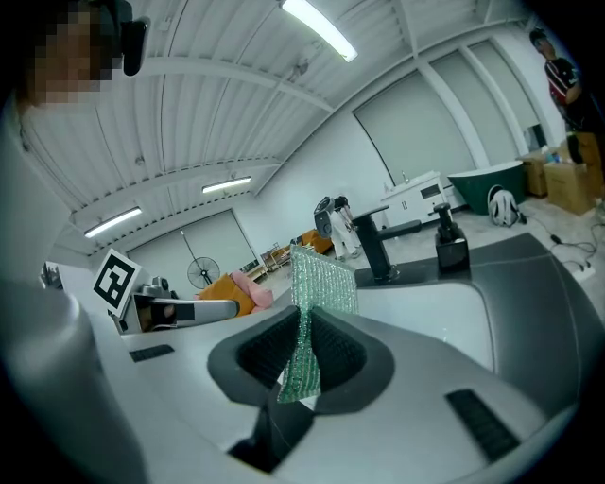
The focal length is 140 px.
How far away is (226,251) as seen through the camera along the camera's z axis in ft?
13.312

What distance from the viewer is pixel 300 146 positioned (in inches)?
122.07

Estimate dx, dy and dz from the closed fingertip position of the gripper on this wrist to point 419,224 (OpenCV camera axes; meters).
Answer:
(0.249, -0.085, 0.145)

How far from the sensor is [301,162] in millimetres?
3276

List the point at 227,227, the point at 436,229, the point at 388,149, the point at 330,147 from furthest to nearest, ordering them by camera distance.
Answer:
the point at 227,227, the point at 330,147, the point at 388,149, the point at 436,229

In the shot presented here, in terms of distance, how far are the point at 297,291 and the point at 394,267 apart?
1.157 feet

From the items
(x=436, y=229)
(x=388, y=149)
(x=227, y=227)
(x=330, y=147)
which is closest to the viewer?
(x=436, y=229)

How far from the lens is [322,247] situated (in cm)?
322.0

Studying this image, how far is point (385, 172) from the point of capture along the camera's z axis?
2270 mm

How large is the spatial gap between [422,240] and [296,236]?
339.1cm

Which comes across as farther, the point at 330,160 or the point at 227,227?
the point at 227,227

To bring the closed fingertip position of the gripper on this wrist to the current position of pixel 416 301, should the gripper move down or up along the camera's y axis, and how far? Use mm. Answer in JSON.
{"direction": "down", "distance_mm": 75}

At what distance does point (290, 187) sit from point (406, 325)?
13.120 feet

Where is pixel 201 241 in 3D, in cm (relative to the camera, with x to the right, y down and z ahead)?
(-297.4, 5.6, 366.9)

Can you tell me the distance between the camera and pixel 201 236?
12.121ft

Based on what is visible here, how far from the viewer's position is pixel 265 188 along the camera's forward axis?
4525mm

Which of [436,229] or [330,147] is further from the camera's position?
[330,147]

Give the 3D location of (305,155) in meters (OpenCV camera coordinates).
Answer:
(0.051, -2.009, 3.128)

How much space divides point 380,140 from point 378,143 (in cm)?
6.3

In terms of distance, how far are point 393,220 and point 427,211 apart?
1.785 feet

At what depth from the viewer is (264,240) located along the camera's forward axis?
476.5 centimetres

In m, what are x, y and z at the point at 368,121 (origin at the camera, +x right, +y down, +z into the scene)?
(1.203, -2.206, 2.086)

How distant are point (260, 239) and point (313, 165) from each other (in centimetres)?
288.1

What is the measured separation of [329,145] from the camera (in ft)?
8.818

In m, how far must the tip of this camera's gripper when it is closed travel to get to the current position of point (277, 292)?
2.790

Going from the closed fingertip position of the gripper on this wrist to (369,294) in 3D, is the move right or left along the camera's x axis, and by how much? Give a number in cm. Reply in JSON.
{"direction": "right", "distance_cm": 17.9}

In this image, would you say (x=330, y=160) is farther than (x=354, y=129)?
Yes
